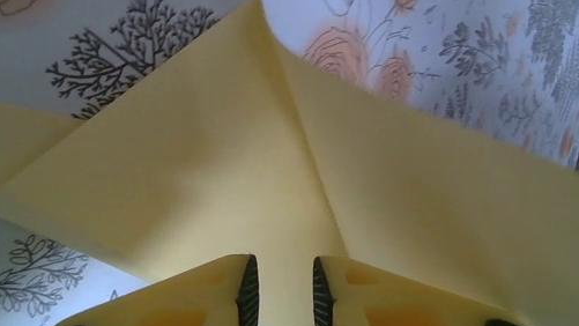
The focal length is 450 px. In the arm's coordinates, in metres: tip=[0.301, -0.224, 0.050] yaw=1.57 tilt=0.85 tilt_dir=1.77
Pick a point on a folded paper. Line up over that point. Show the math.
Folded paper: pixel (251, 168)
Going straight down, the gripper lands at: (196, 225)
Offset right in the image ~ 0.018 m
Offset up in the image ~ 0.010 m
Image right, in the arm's axes = (cos(yaw), sin(yaw)) = (cos(1.57), sin(1.57)) = (0.001, 1.000)
Image up, in the arm's axes = (-sin(yaw), cos(yaw)) = (-1.000, 0.001)
Move = offset right * image right + offset up * image up = 0.018 * (0.001, 1.000) + 0.010 * (-1.000, 0.001) = (-0.010, 0.018) m
New position = tip + move = (0.301, -0.224) + (-0.010, 0.018) = (0.291, -0.206) m
Length of the move = sqrt((-0.010)**2 + 0.018**2) = 0.021 m
Lined up before the move (within 0.02 m)? 0.021 >= 0.02, so no
